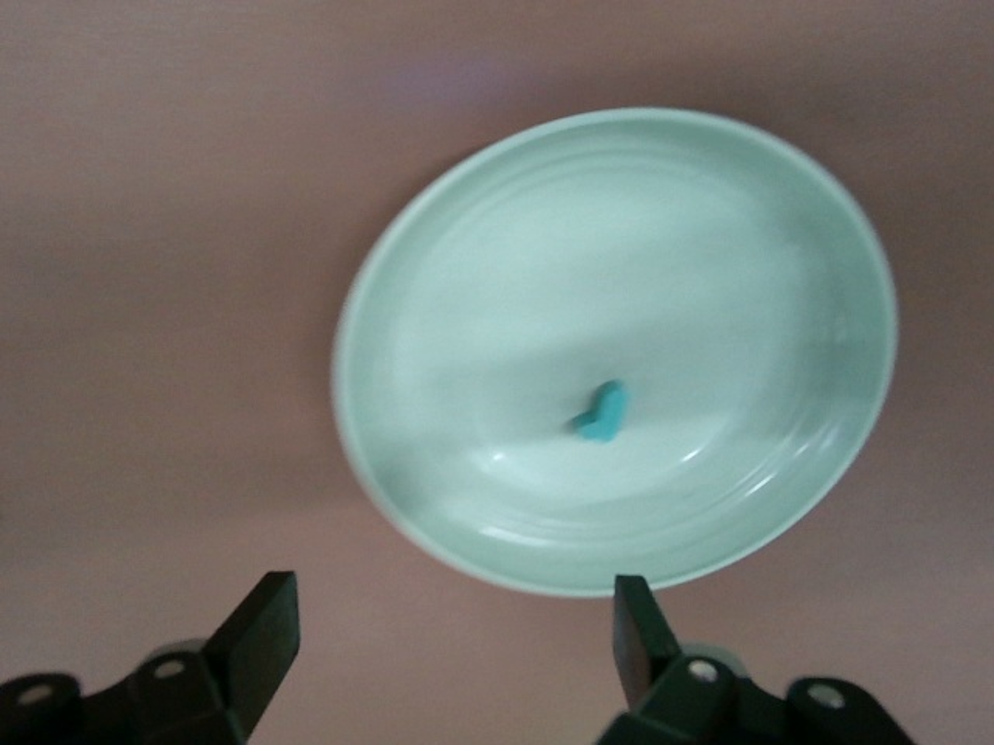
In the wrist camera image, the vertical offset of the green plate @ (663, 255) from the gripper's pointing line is 9.6 cm up.
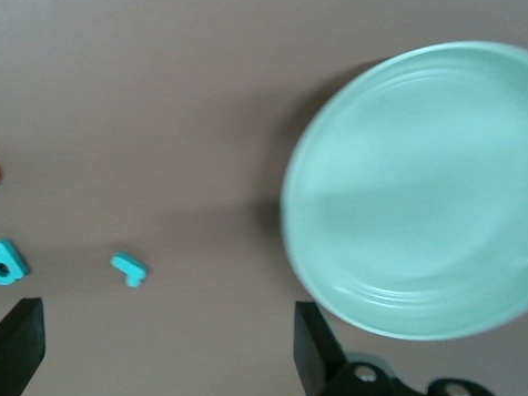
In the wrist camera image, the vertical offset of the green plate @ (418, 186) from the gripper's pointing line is 2.4 cm up.
